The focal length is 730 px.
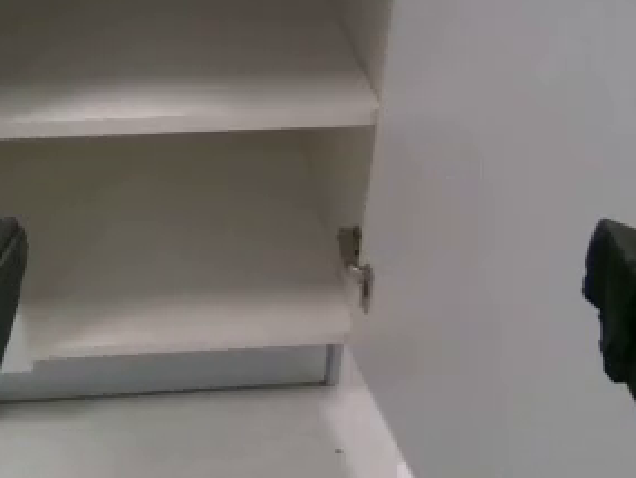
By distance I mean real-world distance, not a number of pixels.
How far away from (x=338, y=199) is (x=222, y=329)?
0.666 feet

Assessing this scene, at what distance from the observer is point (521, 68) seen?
45.4 centimetres

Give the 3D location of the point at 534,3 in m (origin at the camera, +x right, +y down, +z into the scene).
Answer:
(0.123, -0.135, 0.434)

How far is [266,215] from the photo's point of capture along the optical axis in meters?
0.957

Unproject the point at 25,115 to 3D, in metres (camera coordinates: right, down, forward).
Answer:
(-0.259, -0.109, 0.628)

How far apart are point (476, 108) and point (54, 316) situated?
547mm

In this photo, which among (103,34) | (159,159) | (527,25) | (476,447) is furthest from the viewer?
(159,159)

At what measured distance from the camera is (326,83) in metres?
0.704

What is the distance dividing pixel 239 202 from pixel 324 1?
0.906ft

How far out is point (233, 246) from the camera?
915 millimetres

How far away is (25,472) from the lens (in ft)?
2.627

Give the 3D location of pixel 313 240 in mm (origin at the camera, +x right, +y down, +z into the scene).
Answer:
(-9, 2, 931)

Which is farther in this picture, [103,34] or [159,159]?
[159,159]

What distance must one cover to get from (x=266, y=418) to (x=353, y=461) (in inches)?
4.56

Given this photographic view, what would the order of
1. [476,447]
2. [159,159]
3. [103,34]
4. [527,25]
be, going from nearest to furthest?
1. [527,25]
2. [476,447]
3. [103,34]
4. [159,159]

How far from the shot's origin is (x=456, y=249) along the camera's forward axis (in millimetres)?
566

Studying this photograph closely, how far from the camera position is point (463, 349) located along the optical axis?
0.575 meters

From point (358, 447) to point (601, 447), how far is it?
463mm

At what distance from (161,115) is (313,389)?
42.6cm

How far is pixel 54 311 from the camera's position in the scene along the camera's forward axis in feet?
2.715

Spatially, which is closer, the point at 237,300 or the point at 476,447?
the point at 476,447

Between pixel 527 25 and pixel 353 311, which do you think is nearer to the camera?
pixel 527 25

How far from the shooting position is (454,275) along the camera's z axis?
0.576 meters
